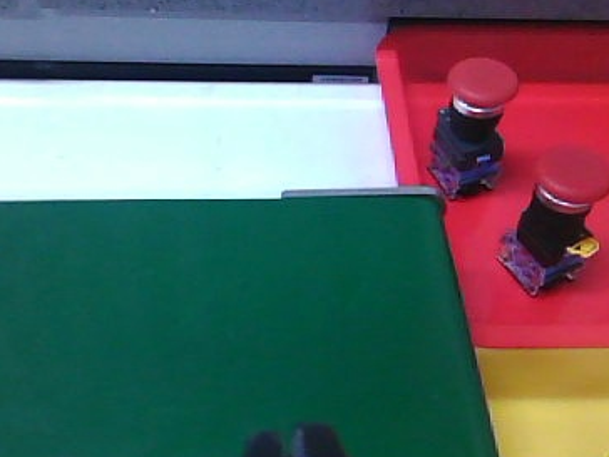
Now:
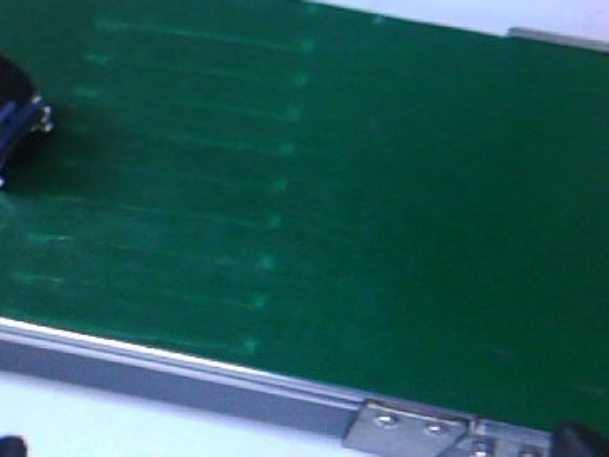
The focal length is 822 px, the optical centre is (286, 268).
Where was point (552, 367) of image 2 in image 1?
[360, 435]
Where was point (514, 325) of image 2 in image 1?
[324, 409]
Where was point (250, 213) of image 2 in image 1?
[91, 365]
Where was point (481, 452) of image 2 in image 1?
out of view
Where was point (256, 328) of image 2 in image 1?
out of view
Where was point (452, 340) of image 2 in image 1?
hidden
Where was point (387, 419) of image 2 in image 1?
out of view
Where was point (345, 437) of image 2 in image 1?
out of view
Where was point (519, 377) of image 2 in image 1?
hidden
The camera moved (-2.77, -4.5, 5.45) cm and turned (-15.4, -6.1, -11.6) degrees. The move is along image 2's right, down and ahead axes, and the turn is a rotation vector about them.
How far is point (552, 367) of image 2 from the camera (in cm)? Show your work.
Match in image 1: (360, 435)
Lens distortion: small
With the camera's turn undone = (360, 435) rotated by (15.4, 6.1, 11.6) degrees = (434, 234)
Disparity in y = 234 - 367 = -133 px
Pixels from centre = 234 - 268 = -34 px
Depth = (focal length · move down - pixels from centre · move ahead) / disparity = (822 · (-4.5) - (-34) · 5.45) / (-133) = (-3699 - (-185.3)) / (-133) = -3513.7 / (-133) = 26.4 cm
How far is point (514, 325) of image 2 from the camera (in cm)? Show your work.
Match in image 1: (324, 409)
Lens distortion: small
With the camera's turn undone = (324, 409) rotated by (15.4, 6.1, 11.6) degrees = (405, 202)
Disparity in y = 202 - 325 = -123 px
Pixels from centre = 202 - 268 = -66 px
Depth = (focal length · move down - pixels from centre · move ahead) / disparity = (822 · (-4.5) - (-66) · 5.45) / (-123) = (-3699 - (-359.7)) / (-123) = -3339.3 / (-123) = 27.1 cm
